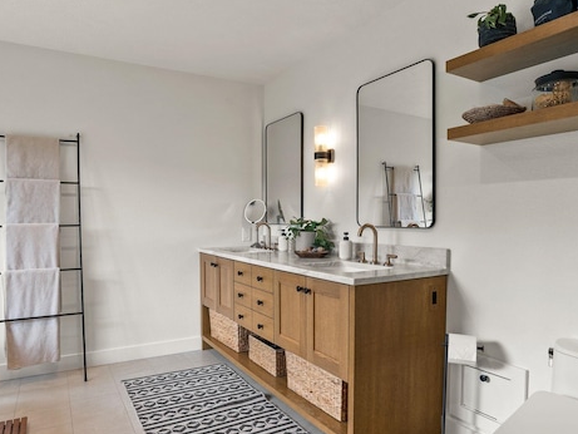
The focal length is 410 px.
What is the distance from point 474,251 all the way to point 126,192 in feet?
9.40

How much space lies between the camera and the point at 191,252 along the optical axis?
13.1ft

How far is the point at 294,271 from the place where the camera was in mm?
2485

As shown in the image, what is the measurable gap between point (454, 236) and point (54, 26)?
3081 millimetres

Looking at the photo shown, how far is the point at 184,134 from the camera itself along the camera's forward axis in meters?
3.94

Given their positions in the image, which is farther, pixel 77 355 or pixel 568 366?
pixel 77 355

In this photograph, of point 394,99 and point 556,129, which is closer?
point 556,129

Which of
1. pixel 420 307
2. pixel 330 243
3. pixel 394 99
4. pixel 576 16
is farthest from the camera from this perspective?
pixel 330 243

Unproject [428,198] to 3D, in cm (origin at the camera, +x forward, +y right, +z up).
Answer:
(251, 83, 11)

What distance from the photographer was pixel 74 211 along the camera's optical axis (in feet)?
11.4

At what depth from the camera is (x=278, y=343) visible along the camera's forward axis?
269 cm

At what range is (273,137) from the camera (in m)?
4.09

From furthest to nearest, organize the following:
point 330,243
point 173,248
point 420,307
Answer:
point 173,248 > point 330,243 > point 420,307

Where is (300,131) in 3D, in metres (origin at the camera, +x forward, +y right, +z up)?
(3.69, 0.10, 0.77)

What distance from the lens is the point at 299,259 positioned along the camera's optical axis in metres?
3.06

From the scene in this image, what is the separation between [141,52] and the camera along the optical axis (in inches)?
135

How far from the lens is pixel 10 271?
311 cm

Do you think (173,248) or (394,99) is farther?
(173,248)

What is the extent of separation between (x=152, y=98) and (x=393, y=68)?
7.23 feet

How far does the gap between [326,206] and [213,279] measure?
119 centimetres

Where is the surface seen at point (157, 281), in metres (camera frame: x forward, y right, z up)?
(3.82, -1.23, -0.60)

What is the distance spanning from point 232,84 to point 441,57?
2.32 metres

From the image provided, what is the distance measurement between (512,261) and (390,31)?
165 cm
